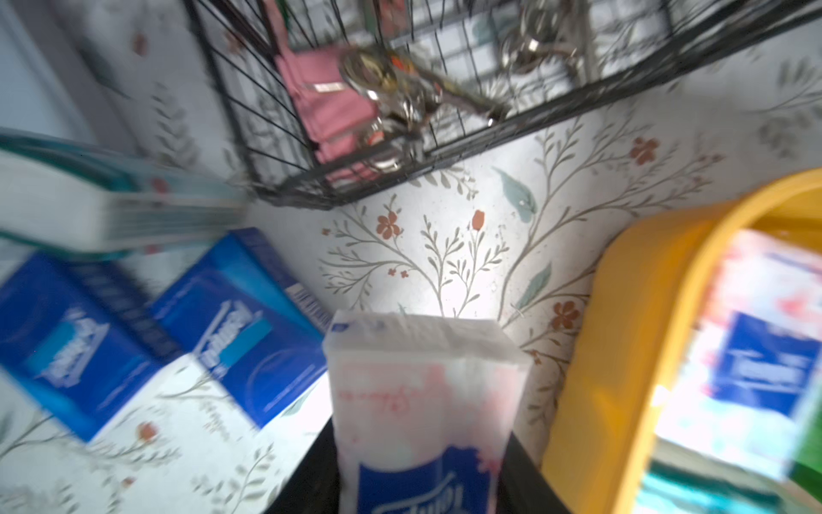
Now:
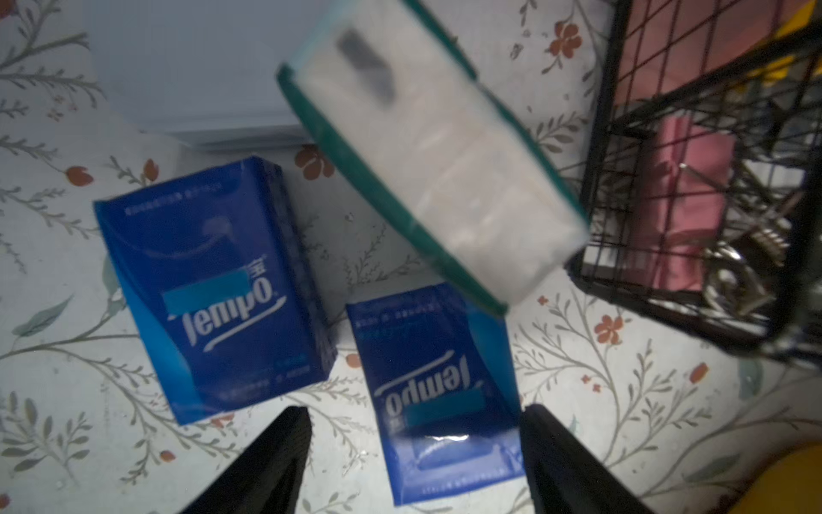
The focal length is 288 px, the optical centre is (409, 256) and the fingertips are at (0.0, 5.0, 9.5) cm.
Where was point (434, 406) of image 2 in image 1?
[239, 345]
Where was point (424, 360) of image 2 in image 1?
[211, 317]
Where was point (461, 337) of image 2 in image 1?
[227, 289]
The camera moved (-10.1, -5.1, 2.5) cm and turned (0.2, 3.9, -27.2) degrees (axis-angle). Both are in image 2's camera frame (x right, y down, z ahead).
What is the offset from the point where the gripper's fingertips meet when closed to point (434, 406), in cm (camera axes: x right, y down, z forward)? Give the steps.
Match in image 1: (239, 345)
Lens distortion: small
With the camera's turn undone = (239, 345) rotated by (-0.2, -3.9, 27.2) degrees = (188, 254)
Shift in x = 188 - 434 = -246 px
Pixels from centre = 188 - 409 = -221 px
Depth = (focal length * move right - pixels from centre * move ahead) / shift = (288 * (-10.1) - (-221) * 2.5) / (-246) = (-2908.8 - (-552.5)) / (-246) = -2356.3 / (-246) = 9.6 cm
Right of the camera: about 0.8 cm
Down from the camera: about 4.7 cm
From the fingertips = (right, down, depth) - fingertips = (0.8, 4.7, 9.6) - (0.0, 5.0, 9.5) = (0.8, -0.3, 0.1) cm
If I closed now, would that point be between the fingertips? yes
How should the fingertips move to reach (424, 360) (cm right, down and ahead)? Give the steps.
Match in image 1: (211, 317)
Lens distortion: small
With the camera's turn undone = (211, 317) rotated by (-0.2, -3.9, 27.2) degrees = (174, 214)
Shift in x = 174 - 424 = -250 px
Pixels from centre = 174 - 409 = -235 px
Depth = (focal length * move right - pixels from centre * move ahead) / shift = (288 * (-10.1) - (-235) * 2.5) / (-250) = (-2908.8 - (-587.5)) / (-250) = -2321.3 / (-250) = 9.3 cm
Right of the camera: about 0.5 cm
Down from the camera: about 3.1 cm
From the fingertips = (right, down, depth) - fingertips = (0.5, 3.1, 9.3) - (0.0, 5.0, 9.5) = (0.5, -1.9, -0.2) cm
If I closed now, would that point be between the fingertips? no
